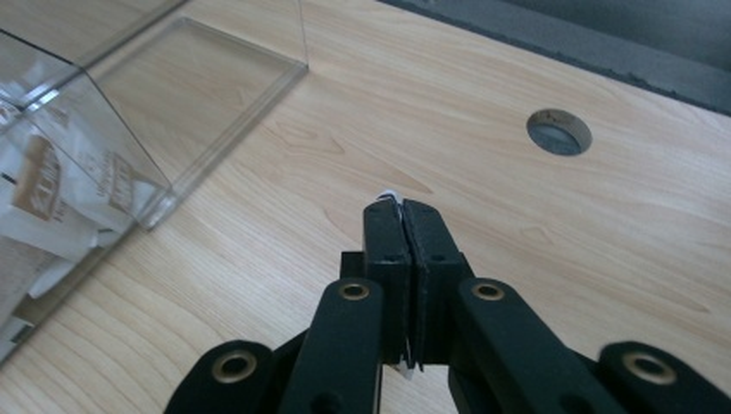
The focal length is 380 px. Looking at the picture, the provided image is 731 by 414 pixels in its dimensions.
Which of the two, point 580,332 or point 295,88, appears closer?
point 580,332

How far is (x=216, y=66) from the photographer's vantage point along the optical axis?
329mm

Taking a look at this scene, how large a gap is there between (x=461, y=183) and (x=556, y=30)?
1.393 meters

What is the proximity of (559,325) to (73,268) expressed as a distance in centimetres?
28.4

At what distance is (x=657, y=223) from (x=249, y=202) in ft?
0.907

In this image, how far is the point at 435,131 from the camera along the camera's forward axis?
290mm

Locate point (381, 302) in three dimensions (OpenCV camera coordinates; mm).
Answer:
(3, 18, 70)

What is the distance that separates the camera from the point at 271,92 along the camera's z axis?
31.0 centimetres

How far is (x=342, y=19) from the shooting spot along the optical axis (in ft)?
1.196

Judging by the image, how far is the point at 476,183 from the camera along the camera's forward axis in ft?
0.870

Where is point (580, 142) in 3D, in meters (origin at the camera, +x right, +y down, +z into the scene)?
(0.173, -0.053, 0.298)

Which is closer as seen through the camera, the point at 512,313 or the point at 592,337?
the point at 512,313

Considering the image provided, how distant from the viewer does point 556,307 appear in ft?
0.719

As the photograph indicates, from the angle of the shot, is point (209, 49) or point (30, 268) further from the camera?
point (209, 49)

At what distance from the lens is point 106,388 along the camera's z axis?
7.75 inches

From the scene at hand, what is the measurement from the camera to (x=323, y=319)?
65mm

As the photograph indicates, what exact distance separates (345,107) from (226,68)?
115 millimetres

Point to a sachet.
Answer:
(392,194)
